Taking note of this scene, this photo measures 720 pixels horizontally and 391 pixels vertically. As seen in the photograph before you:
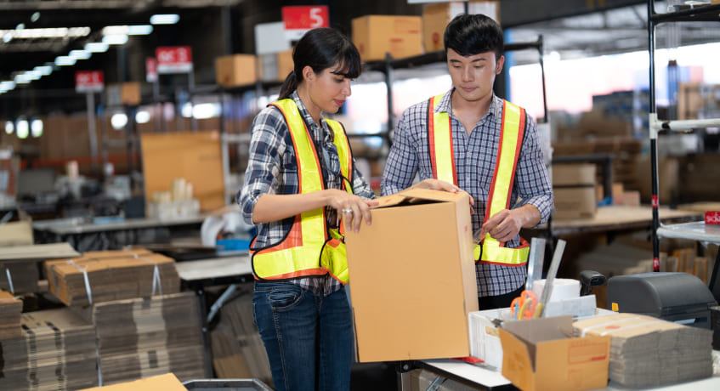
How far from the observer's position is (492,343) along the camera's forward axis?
5.83ft

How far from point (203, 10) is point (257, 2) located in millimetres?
2400

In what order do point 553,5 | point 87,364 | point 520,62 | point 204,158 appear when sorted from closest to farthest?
point 87,364
point 204,158
point 553,5
point 520,62

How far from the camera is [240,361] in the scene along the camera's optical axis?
4336 mm

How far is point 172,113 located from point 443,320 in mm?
22231

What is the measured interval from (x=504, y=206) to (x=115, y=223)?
520 centimetres

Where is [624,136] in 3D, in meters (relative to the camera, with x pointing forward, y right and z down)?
(11.91, 4.61, -1.03)

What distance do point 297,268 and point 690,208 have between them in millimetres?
4815

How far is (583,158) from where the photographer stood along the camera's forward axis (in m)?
6.40

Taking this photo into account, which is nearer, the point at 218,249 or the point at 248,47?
the point at 218,249

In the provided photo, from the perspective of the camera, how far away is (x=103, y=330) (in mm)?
3639

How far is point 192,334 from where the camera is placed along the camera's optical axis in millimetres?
3875

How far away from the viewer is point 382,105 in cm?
1853

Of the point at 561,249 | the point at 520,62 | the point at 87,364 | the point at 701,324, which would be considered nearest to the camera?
the point at 561,249

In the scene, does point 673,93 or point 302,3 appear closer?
point 673,93

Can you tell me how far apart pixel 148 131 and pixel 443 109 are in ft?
61.5

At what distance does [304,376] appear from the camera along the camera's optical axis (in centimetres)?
204

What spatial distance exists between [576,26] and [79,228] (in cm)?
1167

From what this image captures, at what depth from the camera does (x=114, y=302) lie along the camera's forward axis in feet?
12.1

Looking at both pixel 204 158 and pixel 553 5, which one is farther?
pixel 553 5

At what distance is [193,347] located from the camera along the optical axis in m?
3.88

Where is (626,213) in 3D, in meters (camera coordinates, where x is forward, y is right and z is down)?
(5.71, 2.22, 0.15)

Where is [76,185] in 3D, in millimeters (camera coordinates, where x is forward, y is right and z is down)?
(10672, -4436, -153)
